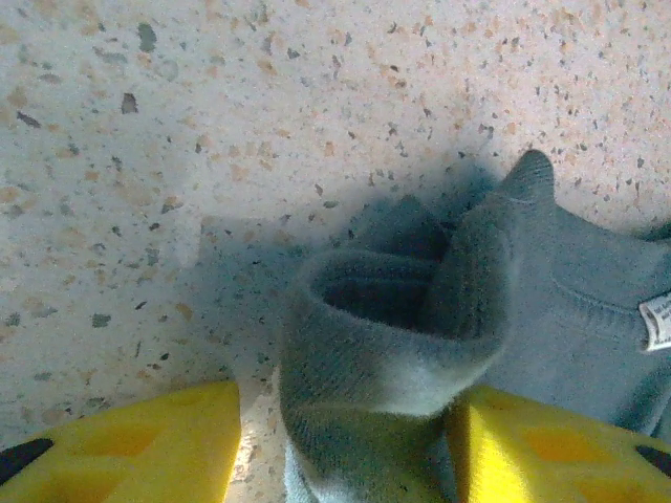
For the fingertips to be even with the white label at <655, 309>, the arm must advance 0.046 m.
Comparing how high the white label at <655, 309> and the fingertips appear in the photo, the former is higher.
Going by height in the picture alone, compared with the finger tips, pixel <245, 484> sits lower.
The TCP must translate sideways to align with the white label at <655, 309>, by 0.105 m right.
